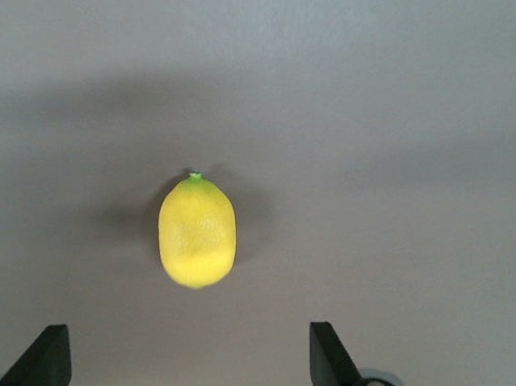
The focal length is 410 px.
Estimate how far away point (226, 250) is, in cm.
30.0
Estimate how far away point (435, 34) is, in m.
0.305
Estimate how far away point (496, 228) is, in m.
0.354
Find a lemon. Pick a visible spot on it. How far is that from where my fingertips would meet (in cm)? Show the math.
Where the fingertips would meet: pixel (190, 328), depth ≈ 16.4 cm
Lemon: pixel (197, 221), depth ≈ 29.0 cm
Ahead = object depth - fingertip depth = 29.0 - 16.4 = 12.6 cm
Right of the fingertips ≈ -0.3 cm
Down from the fingertips ≈ -3.1 cm
Straight-line distance = √(ahead² + right² + down²) = √(12.6² + (-0.3)² + (-3.1)²) = 13.0 cm
